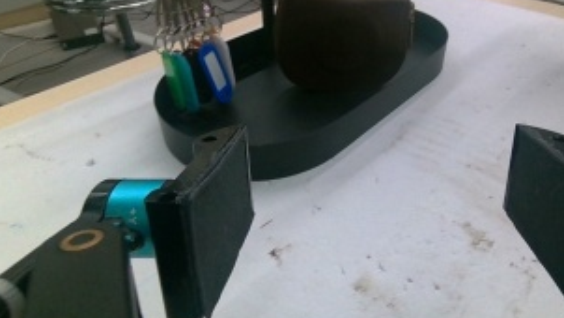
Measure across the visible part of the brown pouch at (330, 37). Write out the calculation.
Real size ≈ 10.6 cm
Edges: (275, 33), (409, 45)
Size in the image = √((409 - 275)² + (45 - 33)²) = 135 px
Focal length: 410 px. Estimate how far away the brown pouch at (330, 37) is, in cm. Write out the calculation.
Distance = focal length · real size / size in the image = 410 · 10.6 / 135 = 32.2 cm
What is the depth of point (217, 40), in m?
0.30
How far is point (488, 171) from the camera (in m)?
0.28
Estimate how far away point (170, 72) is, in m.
0.29
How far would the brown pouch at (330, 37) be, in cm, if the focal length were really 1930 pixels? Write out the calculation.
Distance = focal length · real size / size in the image = 1930 · 10.6 / 135 = 151.5 cm
